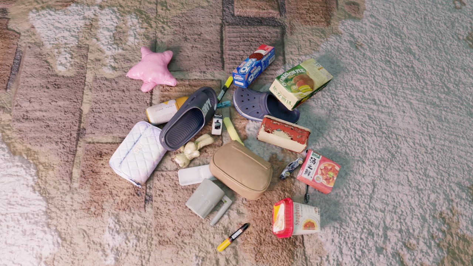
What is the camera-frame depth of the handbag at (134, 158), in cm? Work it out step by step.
Edges: (157, 127), (122, 177)
Physical size across the view ≈ 20.0 cm
Size in the image = √((157 − 122)² + (177 − 127)²) = 61 px
Focal length ≈ 340 px
Depth = focal length × physical size / size in the image = 340 × 20.0 / 61 = 111.5 cm
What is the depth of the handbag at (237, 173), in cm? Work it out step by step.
Edges: (214, 152), (267, 188)
Physical size across the view ≈ 20.8 cm
Size in the image = √((267 − 214)² + (188 − 152)²) = 64 px
Depth = focal length × physical size / size in the image = 340 × 20.8 / 64 = 110.5 cm
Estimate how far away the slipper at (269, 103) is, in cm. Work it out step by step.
Edges: (232, 101), (299, 111)
Physical size across the view ≈ 23.7 cm
Size in the image = √((299 − 232)² + (111 − 101)²) = 68 px
Depth = focal length × physical size / size in the image = 340 × 23.7 / 68 = 118.5 cm
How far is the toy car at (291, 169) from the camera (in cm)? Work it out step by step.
Edges: (280, 178), (301, 157)
Physical size across the view ≈ 10.1 cm
Size in the image = √((301 − 280)² + (178 − 157)²) = 30 px
Depth = focal length × physical size / size in the image = 340 × 10.1 / 30 = 114.5 cm
